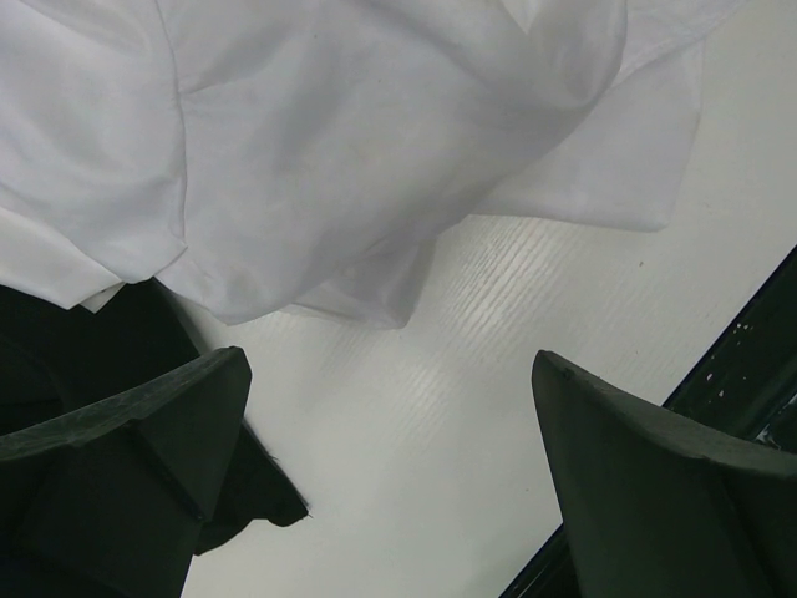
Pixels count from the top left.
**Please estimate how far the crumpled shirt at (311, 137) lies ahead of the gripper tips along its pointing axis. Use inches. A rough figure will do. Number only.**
4

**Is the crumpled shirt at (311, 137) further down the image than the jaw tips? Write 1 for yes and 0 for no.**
0

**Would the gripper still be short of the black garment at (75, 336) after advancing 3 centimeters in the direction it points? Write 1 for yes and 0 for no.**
1

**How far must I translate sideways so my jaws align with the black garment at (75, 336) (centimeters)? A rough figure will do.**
left: 16

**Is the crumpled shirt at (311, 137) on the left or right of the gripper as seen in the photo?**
left

